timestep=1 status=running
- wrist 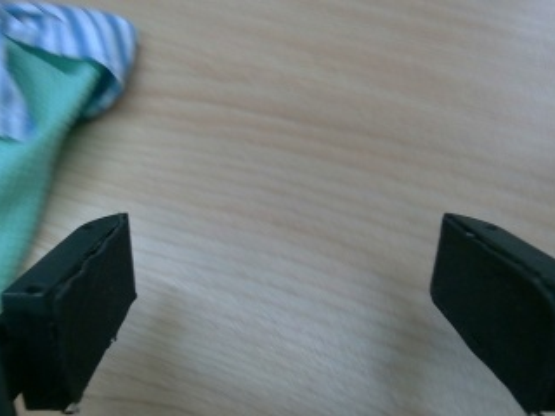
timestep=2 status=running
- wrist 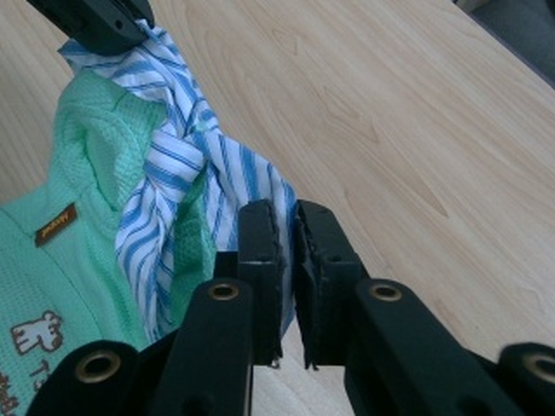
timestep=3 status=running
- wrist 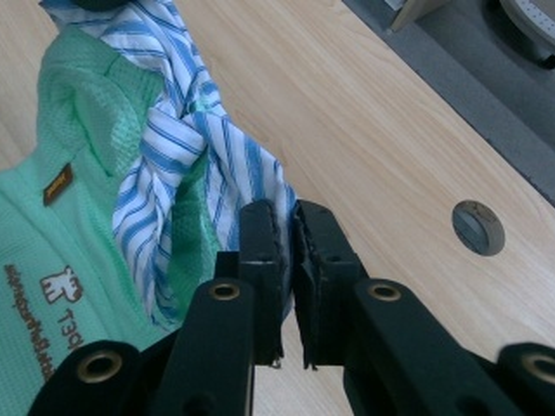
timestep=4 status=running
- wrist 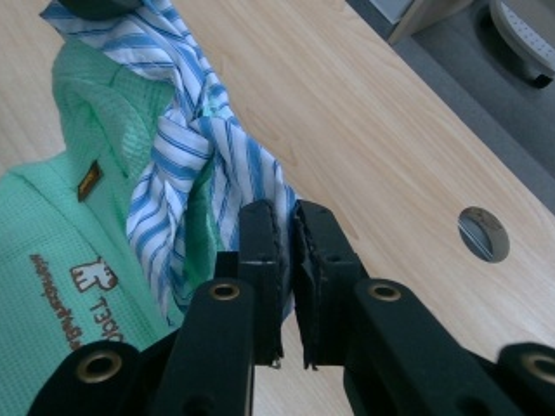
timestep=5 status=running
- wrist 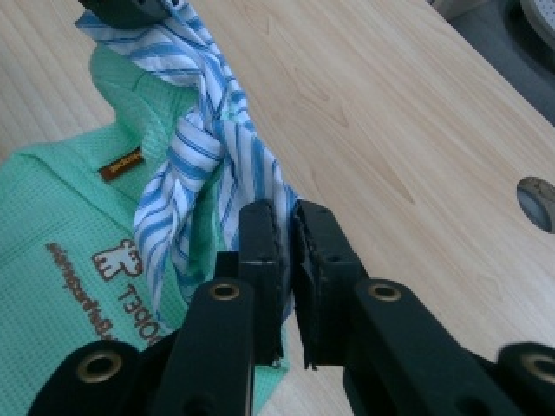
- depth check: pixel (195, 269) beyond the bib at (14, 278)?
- No.
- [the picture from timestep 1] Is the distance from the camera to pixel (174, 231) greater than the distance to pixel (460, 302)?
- Yes.
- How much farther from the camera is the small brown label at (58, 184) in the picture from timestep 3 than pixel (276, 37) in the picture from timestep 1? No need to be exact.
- 4 cm.
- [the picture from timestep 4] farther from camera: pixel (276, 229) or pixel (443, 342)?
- Pixel (276, 229).
